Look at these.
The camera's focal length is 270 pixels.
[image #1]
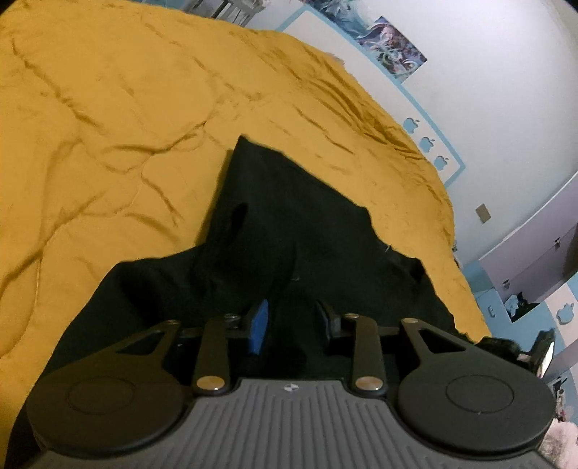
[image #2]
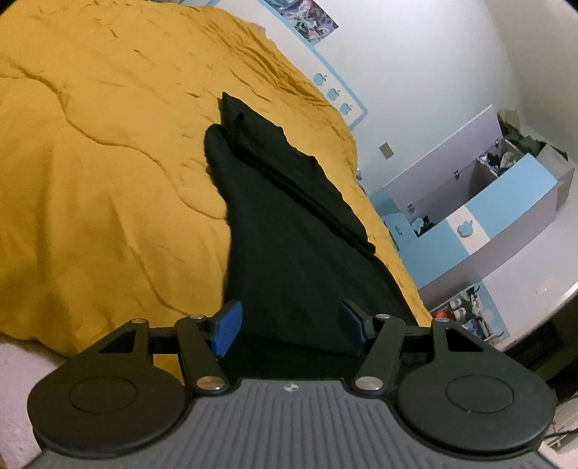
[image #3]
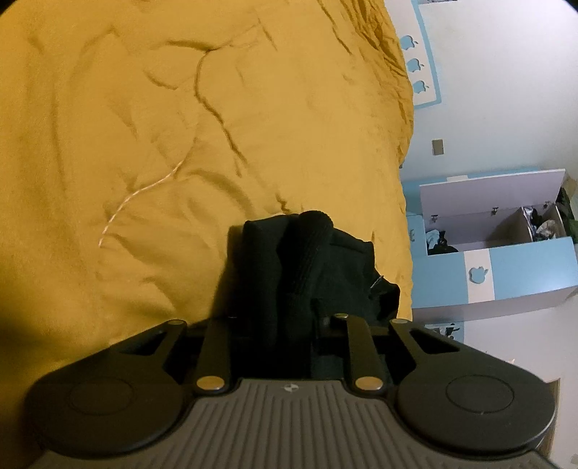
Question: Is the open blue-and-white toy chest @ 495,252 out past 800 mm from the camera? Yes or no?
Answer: yes

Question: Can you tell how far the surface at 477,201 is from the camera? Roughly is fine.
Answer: Close to 1819 mm.

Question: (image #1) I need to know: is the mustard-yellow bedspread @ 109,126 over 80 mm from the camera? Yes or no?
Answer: yes

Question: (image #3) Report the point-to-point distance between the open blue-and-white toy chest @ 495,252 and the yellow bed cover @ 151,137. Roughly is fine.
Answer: Around 2206 mm.

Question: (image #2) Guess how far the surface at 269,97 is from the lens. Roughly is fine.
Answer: About 1178 mm from the camera.

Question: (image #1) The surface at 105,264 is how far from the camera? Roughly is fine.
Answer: Estimated at 112 mm.

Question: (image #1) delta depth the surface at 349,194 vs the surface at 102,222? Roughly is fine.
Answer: It's 364 mm farther away.

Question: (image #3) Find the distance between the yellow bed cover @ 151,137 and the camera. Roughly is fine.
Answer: The yellow bed cover @ 151,137 sits about 86 mm away.

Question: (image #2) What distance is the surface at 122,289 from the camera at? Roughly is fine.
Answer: Roughly 145 mm from the viewpoint.

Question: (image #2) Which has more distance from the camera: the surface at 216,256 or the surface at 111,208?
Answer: My answer is the surface at 216,256.

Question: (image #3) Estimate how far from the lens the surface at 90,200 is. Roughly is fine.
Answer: About 64 mm from the camera.

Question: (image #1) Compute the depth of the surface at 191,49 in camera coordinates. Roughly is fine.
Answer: Around 393 mm.

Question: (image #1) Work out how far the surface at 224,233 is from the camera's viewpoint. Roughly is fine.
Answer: It's 177 mm away.

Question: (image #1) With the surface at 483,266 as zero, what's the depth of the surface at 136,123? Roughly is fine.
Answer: Around -1411 mm, I think.

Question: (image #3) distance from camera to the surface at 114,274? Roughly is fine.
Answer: Estimated at 71 mm.

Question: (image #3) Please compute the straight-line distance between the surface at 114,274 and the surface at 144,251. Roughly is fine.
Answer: 14 mm or so.

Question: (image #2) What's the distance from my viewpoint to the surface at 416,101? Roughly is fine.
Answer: I'd say 2050 mm.

